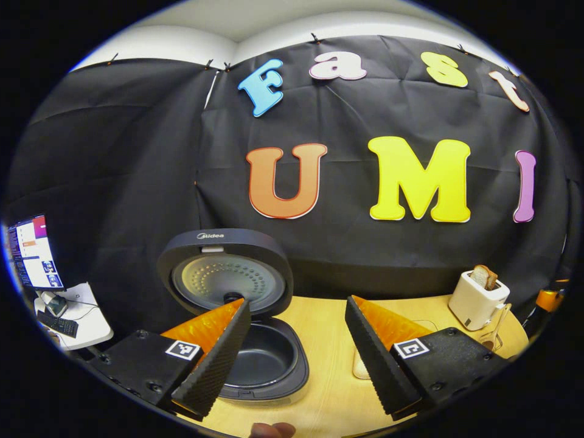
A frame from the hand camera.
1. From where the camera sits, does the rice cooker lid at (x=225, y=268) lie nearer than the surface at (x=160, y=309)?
Yes
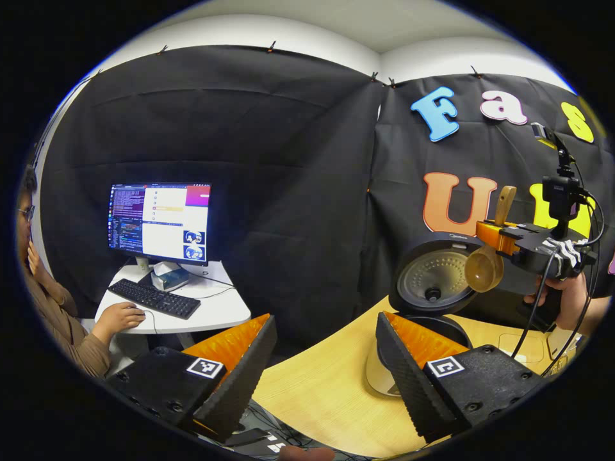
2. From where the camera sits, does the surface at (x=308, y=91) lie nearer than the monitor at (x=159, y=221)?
No
